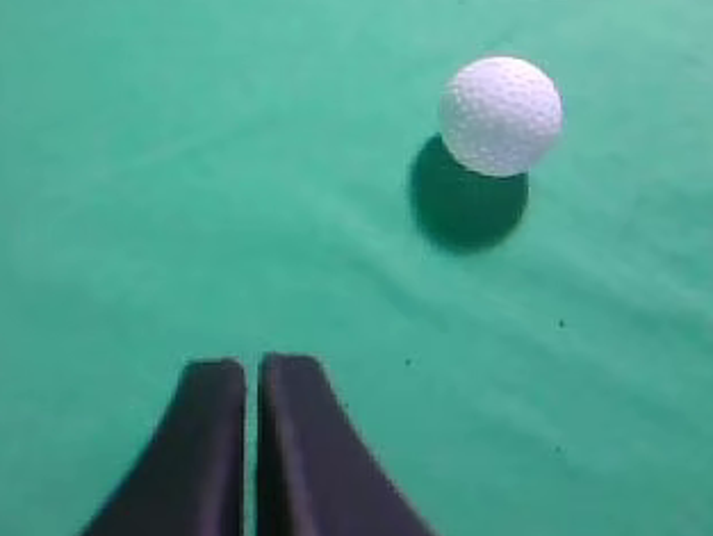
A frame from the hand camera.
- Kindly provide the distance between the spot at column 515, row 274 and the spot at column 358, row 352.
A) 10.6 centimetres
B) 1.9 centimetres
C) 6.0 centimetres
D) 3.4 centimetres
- C) 6.0 centimetres
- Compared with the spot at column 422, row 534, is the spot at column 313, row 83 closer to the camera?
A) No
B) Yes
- A) No
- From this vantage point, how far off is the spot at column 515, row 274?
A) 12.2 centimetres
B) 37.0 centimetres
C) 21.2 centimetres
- B) 37.0 centimetres
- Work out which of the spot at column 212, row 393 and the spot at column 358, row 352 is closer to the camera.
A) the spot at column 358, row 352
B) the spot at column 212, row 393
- B) the spot at column 212, row 393
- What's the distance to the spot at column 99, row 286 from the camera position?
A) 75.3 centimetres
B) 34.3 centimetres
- B) 34.3 centimetres
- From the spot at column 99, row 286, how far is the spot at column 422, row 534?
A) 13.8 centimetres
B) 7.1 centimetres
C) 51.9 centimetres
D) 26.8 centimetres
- D) 26.8 centimetres
